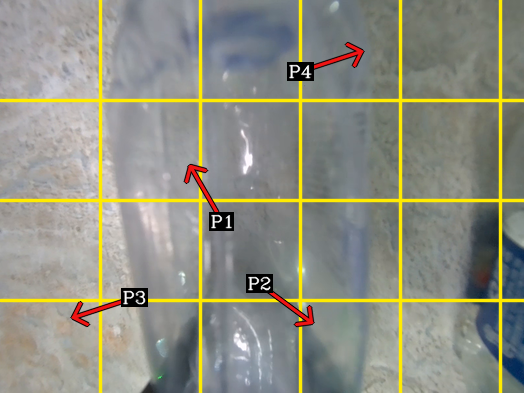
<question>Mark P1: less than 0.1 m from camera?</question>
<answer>yes</answer>
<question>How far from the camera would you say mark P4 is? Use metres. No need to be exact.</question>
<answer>around 0.08 m</answer>
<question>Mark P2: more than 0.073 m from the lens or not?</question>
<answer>yes</answer>
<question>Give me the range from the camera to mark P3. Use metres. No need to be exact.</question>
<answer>around 0.09 m</answer>
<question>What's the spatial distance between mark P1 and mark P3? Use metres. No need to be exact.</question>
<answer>around 0.08 m</answer>
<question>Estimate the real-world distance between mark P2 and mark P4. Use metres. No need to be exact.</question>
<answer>around 0.10 m</answer>
